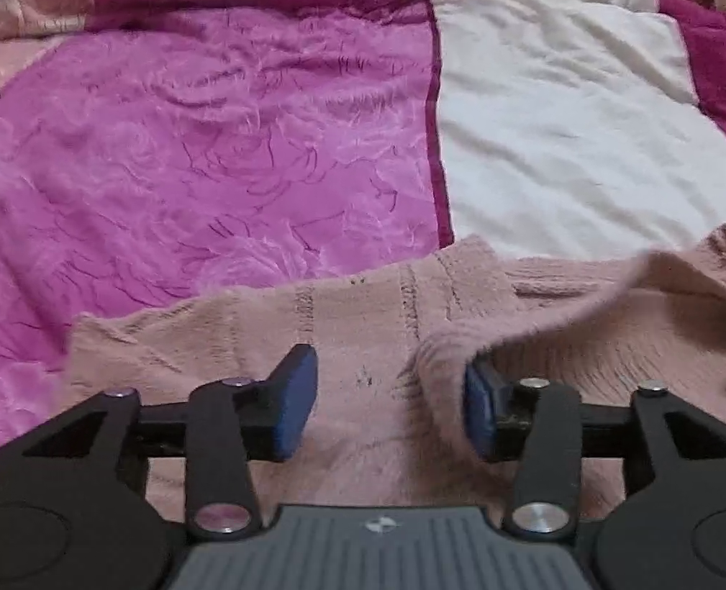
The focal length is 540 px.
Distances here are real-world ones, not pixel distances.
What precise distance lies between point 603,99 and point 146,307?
0.386 meters

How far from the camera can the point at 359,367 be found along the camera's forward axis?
0.218 metres

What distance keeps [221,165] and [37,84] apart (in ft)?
0.870

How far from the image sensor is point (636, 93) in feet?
1.402

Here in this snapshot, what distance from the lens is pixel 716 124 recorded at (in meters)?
0.426

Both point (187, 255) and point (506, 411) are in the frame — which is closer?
point (506, 411)

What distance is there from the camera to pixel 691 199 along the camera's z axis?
316mm

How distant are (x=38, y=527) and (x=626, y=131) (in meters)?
0.437

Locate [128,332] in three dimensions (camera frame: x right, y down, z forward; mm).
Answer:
(-98, 17, 212)

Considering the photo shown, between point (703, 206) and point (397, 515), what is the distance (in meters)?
0.343

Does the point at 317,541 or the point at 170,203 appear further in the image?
the point at 170,203

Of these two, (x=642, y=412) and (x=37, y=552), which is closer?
(x=37, y=552)

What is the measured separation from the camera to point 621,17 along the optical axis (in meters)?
0.476

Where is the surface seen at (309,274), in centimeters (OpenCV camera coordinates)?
(-2.6, -1.0, 25.9)

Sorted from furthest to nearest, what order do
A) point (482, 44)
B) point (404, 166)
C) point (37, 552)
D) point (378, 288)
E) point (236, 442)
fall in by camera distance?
point (482, 44) → point (404, 166) → point (378, 288) → point (236, 442) → point (37, 552)

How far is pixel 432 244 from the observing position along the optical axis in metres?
0.280

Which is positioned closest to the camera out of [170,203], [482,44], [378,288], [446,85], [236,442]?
[236,442]

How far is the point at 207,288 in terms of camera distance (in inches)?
9.68

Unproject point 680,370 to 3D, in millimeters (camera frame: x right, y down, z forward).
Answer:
(131, 35, 196)

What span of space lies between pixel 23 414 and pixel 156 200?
0.149 m

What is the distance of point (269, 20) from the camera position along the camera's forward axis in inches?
19.19

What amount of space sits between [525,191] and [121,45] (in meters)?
0.424

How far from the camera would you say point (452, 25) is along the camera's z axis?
50.4 centimetres
